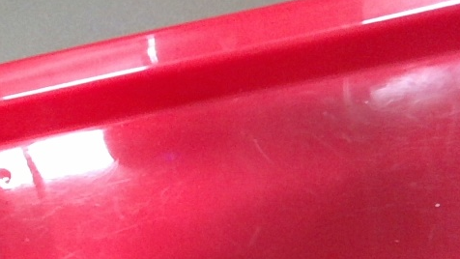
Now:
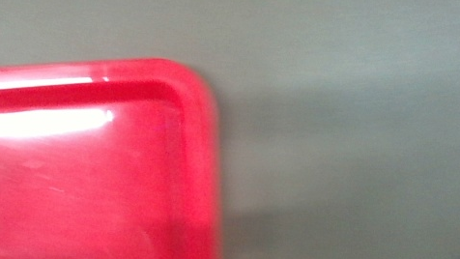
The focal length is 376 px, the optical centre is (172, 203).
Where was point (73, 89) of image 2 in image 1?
out of view
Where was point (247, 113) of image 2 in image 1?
out of view
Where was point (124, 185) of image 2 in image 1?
out of view
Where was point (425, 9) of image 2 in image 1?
out of view
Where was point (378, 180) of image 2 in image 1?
out of view
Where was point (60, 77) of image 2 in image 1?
out of view
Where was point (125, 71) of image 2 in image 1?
out of view
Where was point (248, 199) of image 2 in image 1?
out of view
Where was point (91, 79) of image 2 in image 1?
out of view
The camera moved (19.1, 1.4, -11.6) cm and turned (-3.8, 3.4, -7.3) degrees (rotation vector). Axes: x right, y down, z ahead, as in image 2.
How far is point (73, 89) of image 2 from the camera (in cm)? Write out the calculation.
Same point in image 1: out of view, so can't triangulate
Depth: about 24.4 cm
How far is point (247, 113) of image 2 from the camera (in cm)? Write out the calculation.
Same point in image 1: out of view, so can't triangulate
Depth: about 27.1 cm
